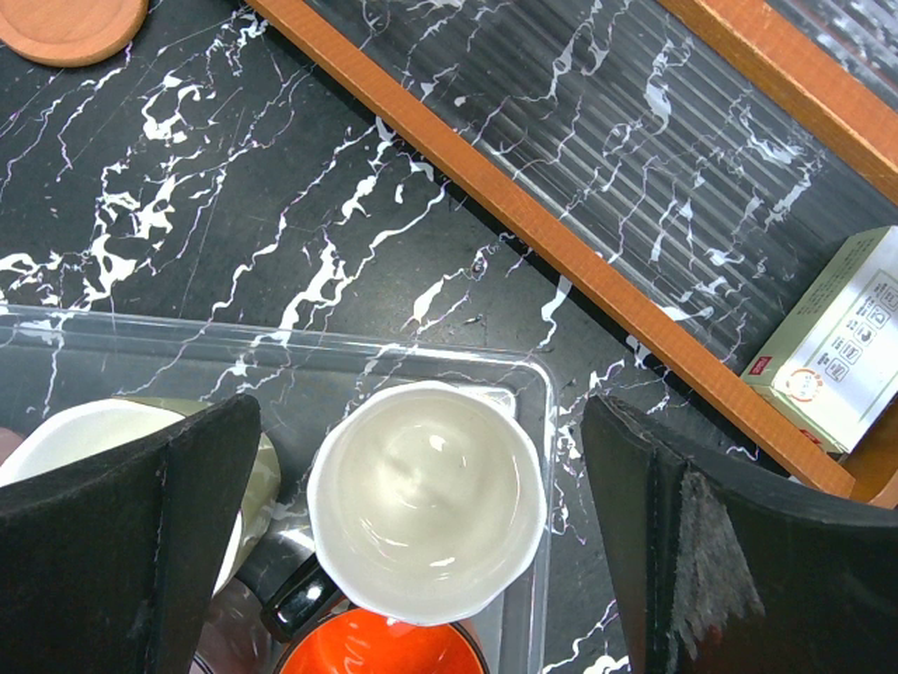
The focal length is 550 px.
**Question:** Sorting the image centre and the cream mug @ <89, 428> by x ascending, which comes first, the centre or the object?
**Answer:** The object

**Question:** If someone looks at a mirrored copy of this photo, which side, right or left, should they search for the cream mug @ <89, 428>?
**Answer:** Right

**Question:** Should the camera swing left or right to bring the white box @ <828, 365> toward the centre of the view?
**Answer:** Right

